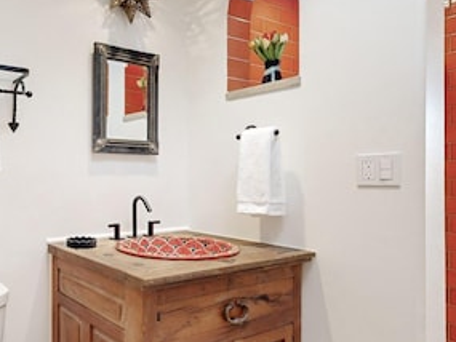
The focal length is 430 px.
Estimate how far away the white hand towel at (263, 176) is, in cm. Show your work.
Edge pixels: (261, 127), (260, 215)
Physical size ≈ 37.7 cm
Apparent size = √((261 - 260)² + (215 - 127)²) = 88 px
Distance = focal length × physical size / apparent size = 430 × 37.7 / 88 = 184.2 cm
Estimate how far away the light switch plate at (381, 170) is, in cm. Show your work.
Edge pixels: (356, 170), (400, 170)
Physical size ≈ 16.1 cm
Apparent size = 400 - 356 = 44 px
Distance = focal length × physical size / apparent size = 430 × 16.1 / 44 = 157.3 cm
